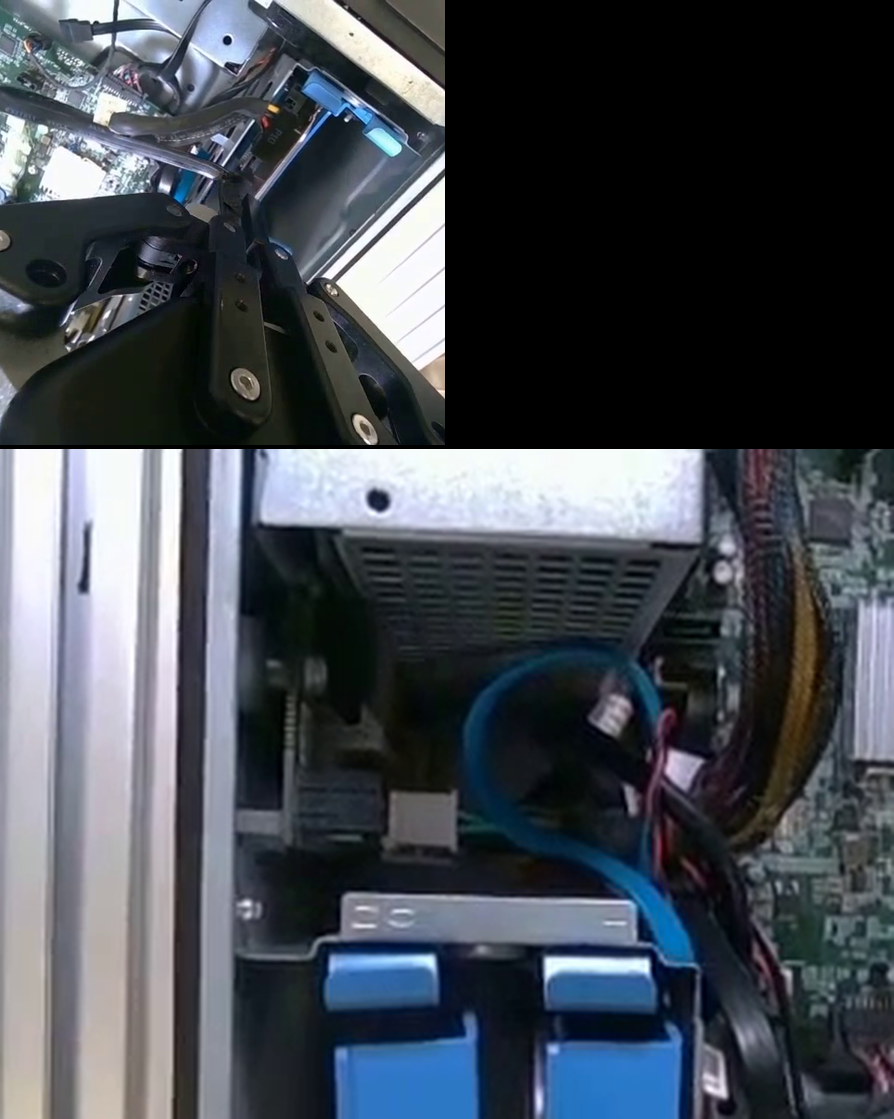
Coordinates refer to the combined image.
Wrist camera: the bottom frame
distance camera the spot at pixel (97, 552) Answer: That's 34.1 centimeters.
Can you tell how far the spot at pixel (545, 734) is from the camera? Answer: About 25.5 centimeters from the camera.
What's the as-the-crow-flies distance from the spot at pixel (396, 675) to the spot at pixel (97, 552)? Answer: Around 13.4 centimeters.
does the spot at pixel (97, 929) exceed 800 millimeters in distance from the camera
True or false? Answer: false
